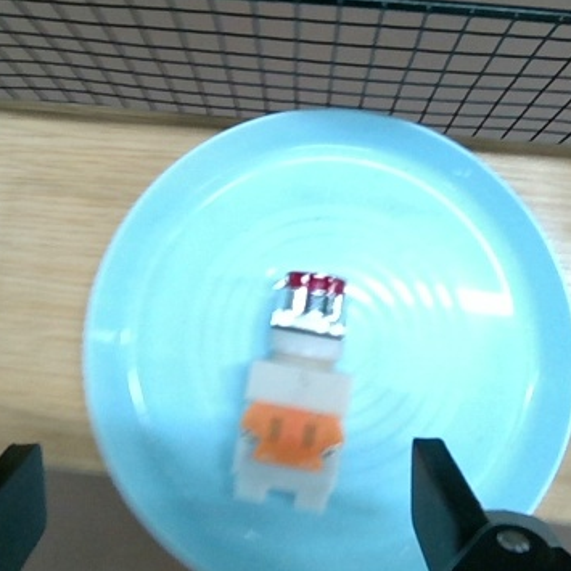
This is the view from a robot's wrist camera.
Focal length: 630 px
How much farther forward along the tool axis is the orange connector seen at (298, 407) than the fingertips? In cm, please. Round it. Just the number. 5
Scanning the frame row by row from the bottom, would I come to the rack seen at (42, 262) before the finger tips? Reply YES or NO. NO
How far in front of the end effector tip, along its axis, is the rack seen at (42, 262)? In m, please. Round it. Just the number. 0.10
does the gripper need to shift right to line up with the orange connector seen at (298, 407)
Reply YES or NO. YES
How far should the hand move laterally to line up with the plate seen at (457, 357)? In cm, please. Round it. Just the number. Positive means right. 8
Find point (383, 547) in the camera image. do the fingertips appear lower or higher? higher
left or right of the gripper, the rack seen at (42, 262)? left
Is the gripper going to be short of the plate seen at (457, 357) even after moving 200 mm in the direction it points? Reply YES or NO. NO
